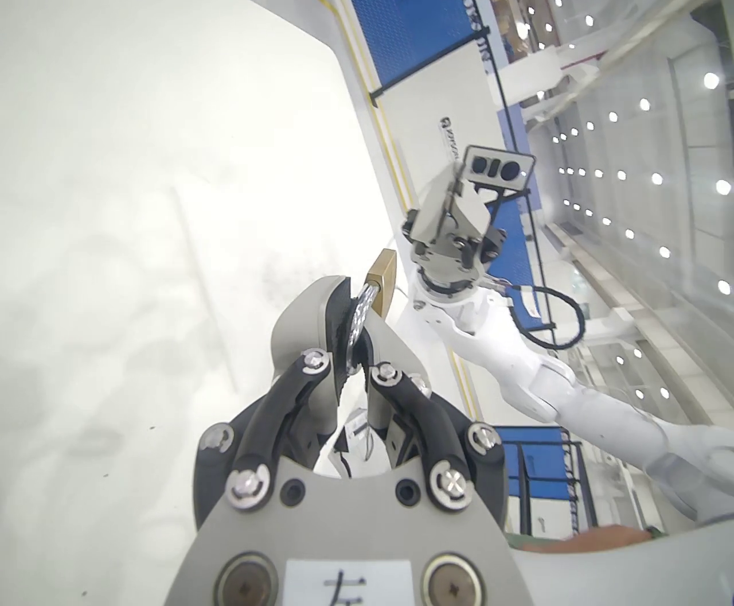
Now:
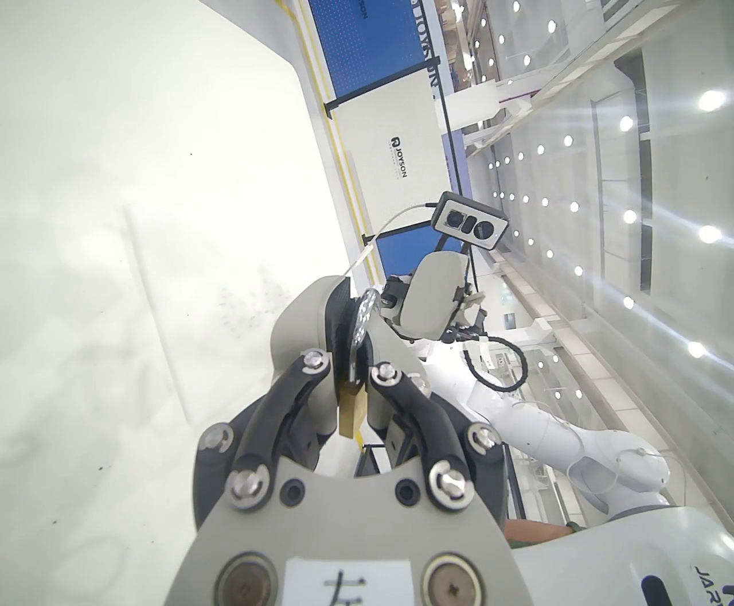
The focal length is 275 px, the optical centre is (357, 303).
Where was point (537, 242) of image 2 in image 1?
[614, 221]
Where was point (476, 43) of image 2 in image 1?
[529, 9]
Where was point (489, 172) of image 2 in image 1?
[554, 146]
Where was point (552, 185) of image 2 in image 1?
[629, 156]
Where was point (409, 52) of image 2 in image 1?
[456, 27]
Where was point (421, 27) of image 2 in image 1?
[468, 3]
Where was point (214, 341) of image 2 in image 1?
[259, 318]
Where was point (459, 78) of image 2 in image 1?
[514, 49]
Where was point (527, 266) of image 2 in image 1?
[602, 249]
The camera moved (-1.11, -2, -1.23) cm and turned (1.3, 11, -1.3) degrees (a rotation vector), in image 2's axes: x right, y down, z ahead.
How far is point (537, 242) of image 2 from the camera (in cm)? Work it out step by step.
Same point in image 1: (614, 221)
Lens distortion: too large to triangulate
Depth by eye ≈ 672.0 cm
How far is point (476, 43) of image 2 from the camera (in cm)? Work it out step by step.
Same point in image 1: (529, 9)
Lens distortion: too large to triangulate
Depth by eye ≈ 570.9 cm
